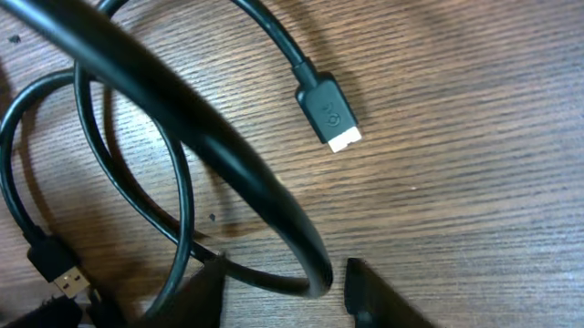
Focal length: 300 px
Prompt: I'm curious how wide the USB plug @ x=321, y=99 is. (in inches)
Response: 0.6 inches

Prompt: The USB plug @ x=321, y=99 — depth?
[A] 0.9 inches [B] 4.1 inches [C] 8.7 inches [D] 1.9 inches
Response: [B] 4.1 inches

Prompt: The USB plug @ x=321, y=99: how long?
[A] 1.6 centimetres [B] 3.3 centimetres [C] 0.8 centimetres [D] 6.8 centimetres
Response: [B] 3.3 centimetres

